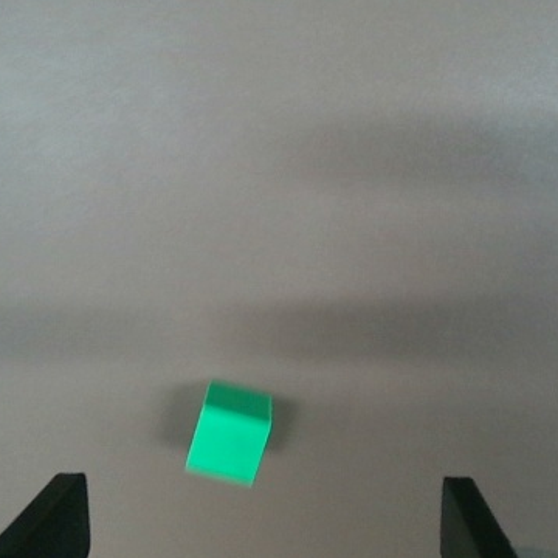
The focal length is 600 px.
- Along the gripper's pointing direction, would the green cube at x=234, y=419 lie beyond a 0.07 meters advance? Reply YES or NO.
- YES
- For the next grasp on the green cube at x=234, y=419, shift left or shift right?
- Left, I think.
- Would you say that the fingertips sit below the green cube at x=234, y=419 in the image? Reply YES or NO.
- YES.
